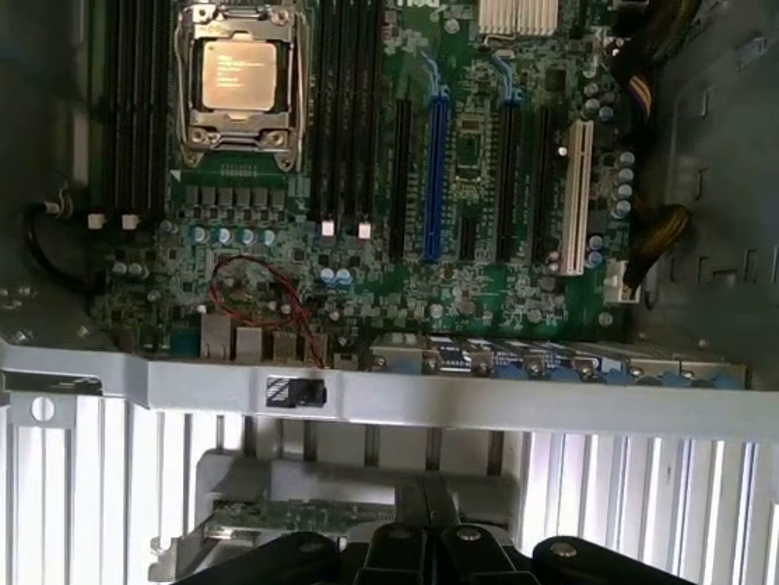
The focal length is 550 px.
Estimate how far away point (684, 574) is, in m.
0.355
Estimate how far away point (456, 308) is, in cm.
32.8
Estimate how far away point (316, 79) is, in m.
0.318
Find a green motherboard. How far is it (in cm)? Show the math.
Position in the image: (375, 147)
Edges: (93, 178), (631, 178)
Size in the image = 631 - 93 = 538 px
Actual size ~ 31.8 cm
Distance from the camera = focal length * actual size / size in the image = 550 * 31.8 / 538 = 32.5 cm
